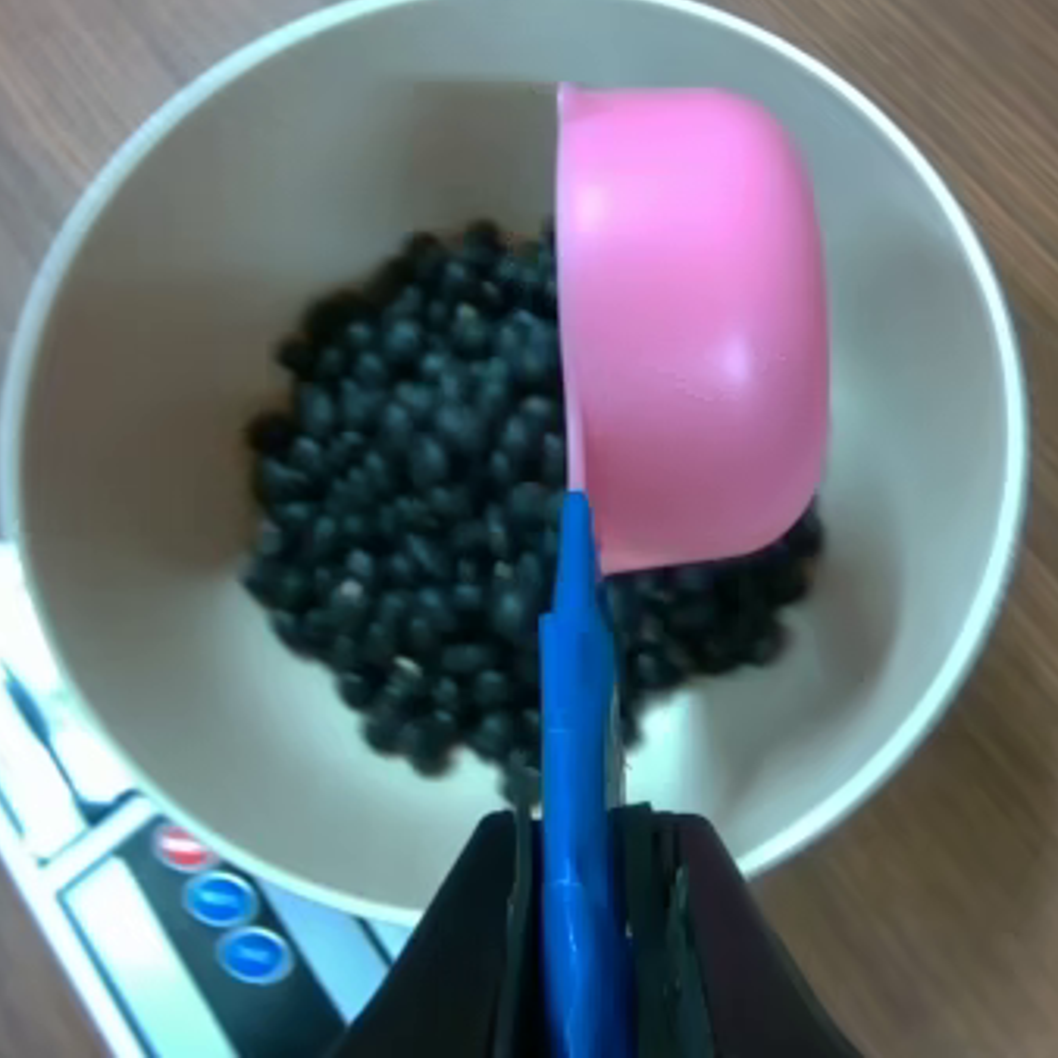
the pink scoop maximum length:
6.3 cm
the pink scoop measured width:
3.3 cm
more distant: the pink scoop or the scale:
the scale
